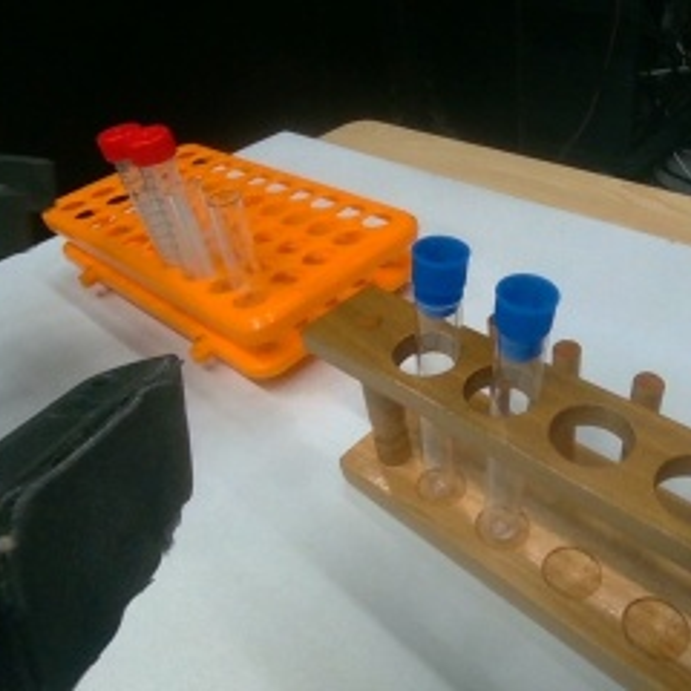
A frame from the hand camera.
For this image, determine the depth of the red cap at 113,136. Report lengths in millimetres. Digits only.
288
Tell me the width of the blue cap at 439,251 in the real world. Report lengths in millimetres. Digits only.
14
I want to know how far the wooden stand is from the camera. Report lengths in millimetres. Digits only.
209
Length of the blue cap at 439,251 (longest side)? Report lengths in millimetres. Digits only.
22
